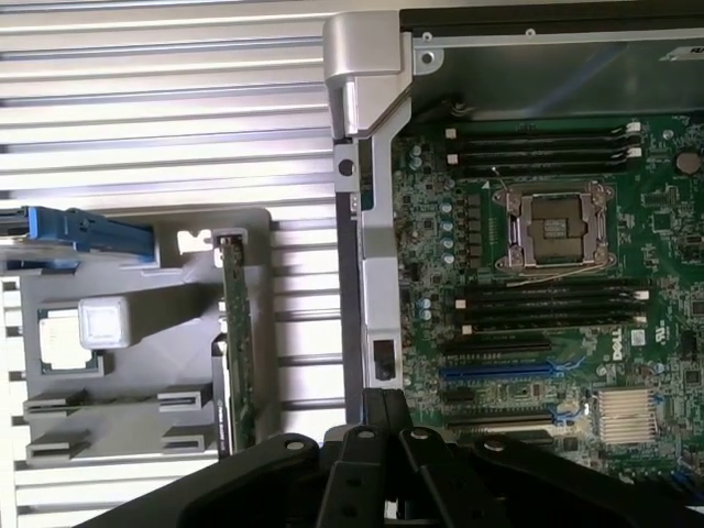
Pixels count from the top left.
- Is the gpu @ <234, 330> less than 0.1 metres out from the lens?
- No
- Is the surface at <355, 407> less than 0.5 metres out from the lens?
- Yes
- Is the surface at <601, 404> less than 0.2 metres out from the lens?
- No
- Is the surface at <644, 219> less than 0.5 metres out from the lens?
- Yes
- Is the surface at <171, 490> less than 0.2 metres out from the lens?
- Yes
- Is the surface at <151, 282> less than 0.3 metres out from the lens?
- No
